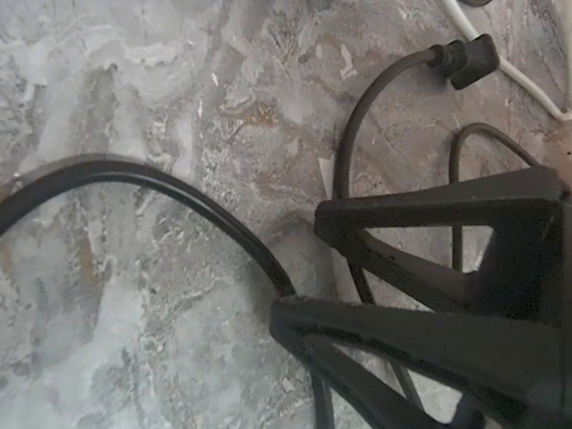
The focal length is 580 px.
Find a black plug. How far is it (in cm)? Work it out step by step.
Location: (463, 60)
Edges: (436, 70), (497, 55)
Span in pixels = √((497 − 436)² + (70 − 55)²) = 63 px
True span ≈ 3.1 cm
Depth = focal length × true span / span in pixels = 580 × 3.1 / 63 = 28.5 cm
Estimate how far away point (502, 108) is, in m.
0.36
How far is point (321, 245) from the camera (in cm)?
21.0
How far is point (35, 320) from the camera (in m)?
0.13
